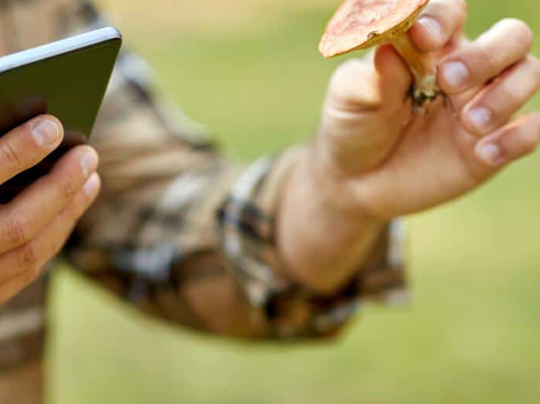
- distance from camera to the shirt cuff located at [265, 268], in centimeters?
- 117 centimeters.
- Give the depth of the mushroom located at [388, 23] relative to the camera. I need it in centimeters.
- 90 centimeters.
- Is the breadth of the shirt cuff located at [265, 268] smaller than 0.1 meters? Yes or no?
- No.
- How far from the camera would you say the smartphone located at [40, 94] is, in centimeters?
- 89 centimeters.
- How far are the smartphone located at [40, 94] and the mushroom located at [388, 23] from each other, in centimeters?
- 20 centimeters.
